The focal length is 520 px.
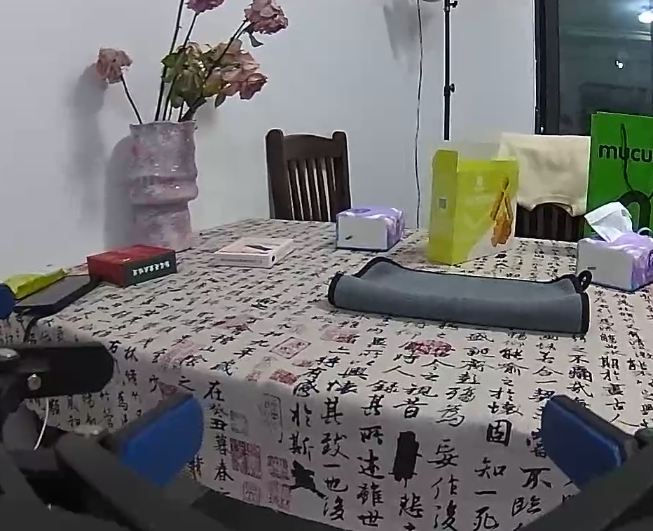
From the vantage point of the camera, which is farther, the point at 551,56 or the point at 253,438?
the point at 551,56

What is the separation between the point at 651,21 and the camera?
1915mm

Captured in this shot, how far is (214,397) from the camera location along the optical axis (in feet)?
1.49

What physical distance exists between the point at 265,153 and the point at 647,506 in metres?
1.41

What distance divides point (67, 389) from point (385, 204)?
6.623ft

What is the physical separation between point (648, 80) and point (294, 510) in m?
2.46

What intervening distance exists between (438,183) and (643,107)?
1903 mm

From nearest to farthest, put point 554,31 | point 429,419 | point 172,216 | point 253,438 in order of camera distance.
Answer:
point 429,419 → point 253,438 → point 172,216 → point 554,31

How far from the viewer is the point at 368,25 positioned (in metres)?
1.91

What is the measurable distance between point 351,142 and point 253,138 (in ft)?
1.95

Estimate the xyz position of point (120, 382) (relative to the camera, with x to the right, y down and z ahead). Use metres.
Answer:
(-0.219, 0.122, 0.512)

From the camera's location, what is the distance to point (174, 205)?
0.93 meters

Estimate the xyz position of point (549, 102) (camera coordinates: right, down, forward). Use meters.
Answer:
(1.034, -0.776, 2.205)

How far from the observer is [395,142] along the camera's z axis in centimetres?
221.2

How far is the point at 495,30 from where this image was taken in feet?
7.02

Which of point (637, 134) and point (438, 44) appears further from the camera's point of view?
point (438, 44)

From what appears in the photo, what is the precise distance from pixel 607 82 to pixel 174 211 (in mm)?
2135

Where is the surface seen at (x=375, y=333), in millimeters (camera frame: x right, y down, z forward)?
(50, 70, 535)

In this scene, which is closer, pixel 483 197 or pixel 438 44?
pixel 483 197

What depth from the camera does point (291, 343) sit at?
508 millimetres

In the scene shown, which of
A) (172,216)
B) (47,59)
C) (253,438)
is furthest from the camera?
(172,216)

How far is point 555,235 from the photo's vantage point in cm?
169.3

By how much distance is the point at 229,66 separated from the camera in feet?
2.83
